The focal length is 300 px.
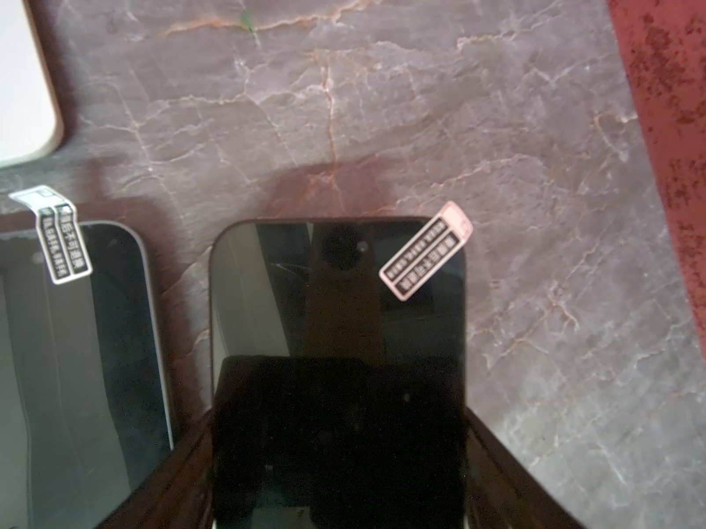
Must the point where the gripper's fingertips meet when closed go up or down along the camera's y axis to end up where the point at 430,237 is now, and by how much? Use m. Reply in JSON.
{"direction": "up", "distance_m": 0.056}

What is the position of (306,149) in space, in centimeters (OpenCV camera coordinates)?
(-1.9, -4.2, 11.5)

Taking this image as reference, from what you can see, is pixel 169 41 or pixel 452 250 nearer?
pixel 452 250

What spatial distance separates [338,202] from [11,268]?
0.102 metres

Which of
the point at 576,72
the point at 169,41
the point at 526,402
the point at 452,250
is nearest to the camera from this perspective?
the point at 452,250

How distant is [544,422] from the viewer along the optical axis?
0.134 metres

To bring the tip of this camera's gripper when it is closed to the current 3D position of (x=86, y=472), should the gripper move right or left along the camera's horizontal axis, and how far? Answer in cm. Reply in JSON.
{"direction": "left", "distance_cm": 7.0}

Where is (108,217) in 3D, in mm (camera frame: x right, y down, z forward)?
(-83, -15, 94)

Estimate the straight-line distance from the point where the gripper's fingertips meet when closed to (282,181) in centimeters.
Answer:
8.3

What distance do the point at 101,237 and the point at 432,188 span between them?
0.396ft

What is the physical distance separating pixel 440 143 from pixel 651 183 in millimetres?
122

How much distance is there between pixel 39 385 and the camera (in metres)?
0.078

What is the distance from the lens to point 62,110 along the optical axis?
0.305ft

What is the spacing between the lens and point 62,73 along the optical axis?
0.094m

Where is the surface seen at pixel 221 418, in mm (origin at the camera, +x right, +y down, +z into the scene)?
(-35, 38, 77)

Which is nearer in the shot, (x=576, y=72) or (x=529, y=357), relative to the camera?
(x=529, y=357)

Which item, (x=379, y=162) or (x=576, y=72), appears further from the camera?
(x=576, y=72)

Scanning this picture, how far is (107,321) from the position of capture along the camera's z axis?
0.084m

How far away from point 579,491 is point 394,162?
15.3 cm

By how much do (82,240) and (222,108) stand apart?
0.063 m

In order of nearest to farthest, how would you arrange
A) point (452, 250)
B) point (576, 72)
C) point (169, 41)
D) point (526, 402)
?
point (452, 250) → point (169, 41) → point (526, 402) → point (576, 72)

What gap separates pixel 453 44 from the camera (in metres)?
0.140

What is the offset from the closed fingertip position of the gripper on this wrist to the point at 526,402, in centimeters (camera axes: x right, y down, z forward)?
(7.9, 0.5, 3.6)

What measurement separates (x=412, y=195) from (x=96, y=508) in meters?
0.142

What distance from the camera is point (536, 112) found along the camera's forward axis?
15.0 cm

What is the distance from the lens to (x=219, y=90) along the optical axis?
0.108m

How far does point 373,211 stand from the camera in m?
0.121
